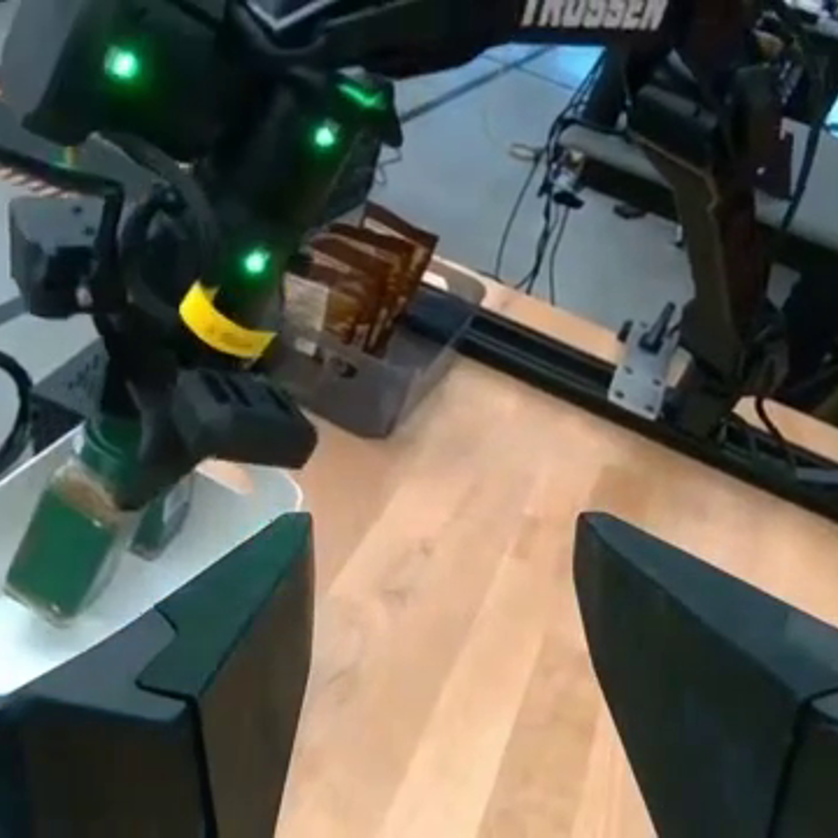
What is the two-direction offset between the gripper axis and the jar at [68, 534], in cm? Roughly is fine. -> 16 to the left, 12 down
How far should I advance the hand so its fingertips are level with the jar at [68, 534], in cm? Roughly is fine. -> 24
